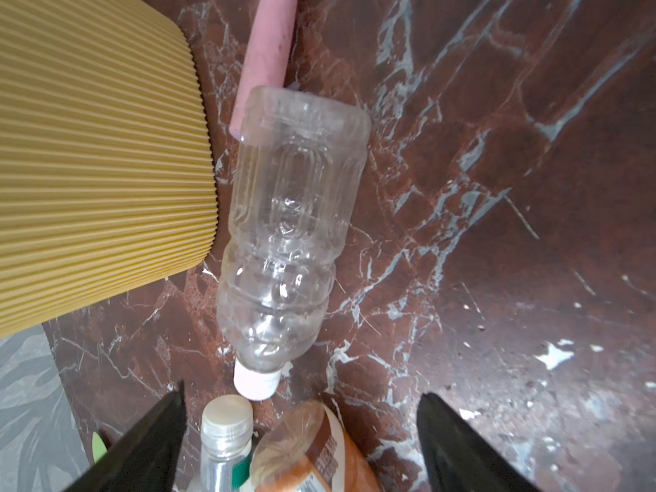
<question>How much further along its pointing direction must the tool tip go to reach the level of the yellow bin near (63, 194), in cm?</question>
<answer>around 7.0 centimeters</answer>
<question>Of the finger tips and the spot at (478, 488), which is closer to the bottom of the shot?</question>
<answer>the spot at (478, 488)</answer>
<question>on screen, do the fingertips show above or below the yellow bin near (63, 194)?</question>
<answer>below</answer>
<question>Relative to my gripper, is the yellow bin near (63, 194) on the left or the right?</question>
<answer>left</answer>
